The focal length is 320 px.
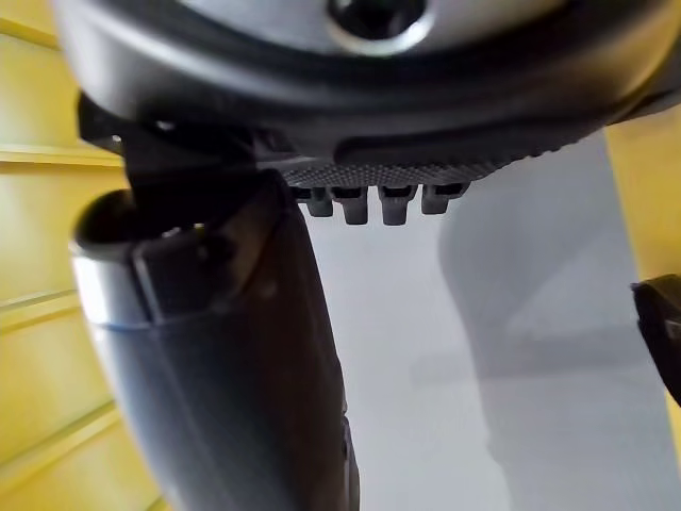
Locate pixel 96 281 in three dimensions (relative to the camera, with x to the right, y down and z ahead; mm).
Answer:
(-31, 3, 40)

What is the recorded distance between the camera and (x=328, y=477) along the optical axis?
0.07m

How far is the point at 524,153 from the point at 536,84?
1.5 centimetres

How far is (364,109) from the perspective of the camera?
63 mm

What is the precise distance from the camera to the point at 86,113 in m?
0.06

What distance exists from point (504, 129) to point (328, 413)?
6.8 centimetres

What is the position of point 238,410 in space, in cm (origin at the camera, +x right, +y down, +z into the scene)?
(-1.8, 2.4, 5.2)

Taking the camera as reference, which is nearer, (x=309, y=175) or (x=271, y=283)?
(x=271, y=283)

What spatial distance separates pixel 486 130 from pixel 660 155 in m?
0.12

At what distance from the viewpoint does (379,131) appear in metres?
0.07

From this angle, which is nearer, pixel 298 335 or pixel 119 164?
pixel 298 335

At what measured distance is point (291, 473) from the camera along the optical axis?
0.06 meters

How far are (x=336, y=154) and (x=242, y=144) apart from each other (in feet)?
0.06

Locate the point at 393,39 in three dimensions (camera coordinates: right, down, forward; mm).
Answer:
(8, -40, 58)

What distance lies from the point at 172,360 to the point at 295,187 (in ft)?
0.20

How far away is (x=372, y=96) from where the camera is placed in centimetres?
6.2

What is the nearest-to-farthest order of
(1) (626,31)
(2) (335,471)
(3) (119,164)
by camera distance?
1. (1) (626,31)
2. (2) (335,471)
3. (3) (119,164)

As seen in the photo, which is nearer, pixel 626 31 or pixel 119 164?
pixel 626 31

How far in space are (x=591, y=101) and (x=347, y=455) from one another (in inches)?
3.48

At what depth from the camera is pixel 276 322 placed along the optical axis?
54 millimetres

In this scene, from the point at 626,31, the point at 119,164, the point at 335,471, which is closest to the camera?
the point at 626,31

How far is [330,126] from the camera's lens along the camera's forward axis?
0.06 m

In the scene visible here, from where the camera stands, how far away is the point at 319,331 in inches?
2.57
